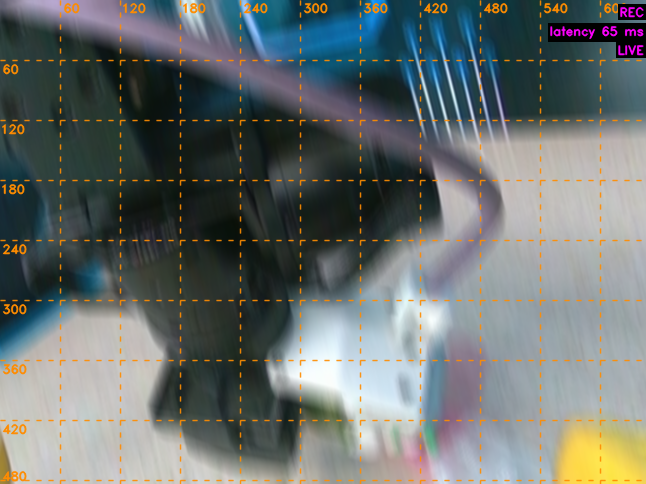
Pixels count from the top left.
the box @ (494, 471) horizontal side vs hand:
right
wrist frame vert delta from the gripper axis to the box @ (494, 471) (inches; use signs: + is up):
-6.7
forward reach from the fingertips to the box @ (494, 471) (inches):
5.8
